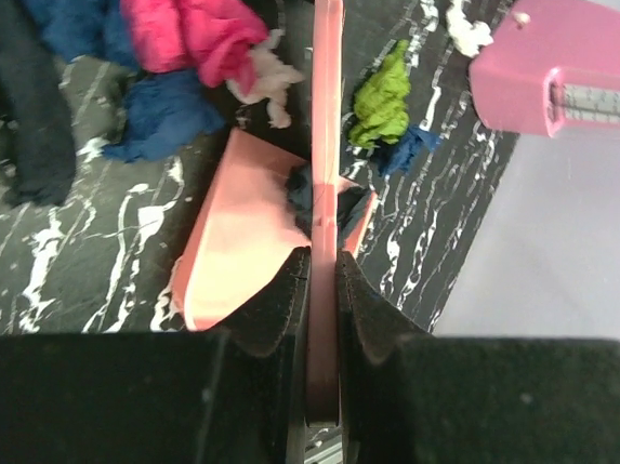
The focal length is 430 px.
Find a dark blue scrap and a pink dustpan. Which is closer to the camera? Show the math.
Dark blue scrap: at (169, 111), depth: about 18.7 cm
Pink dustpan: at (246, 234), depth: about 27.2 cm
Compare the depths: 18.7 < 27.2
Closer to the camera: dark blue scrap
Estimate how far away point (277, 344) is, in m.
0.07
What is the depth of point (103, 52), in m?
0.17
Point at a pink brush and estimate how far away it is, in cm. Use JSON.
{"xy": [570, 63], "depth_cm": 33.4}
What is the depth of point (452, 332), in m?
0.57
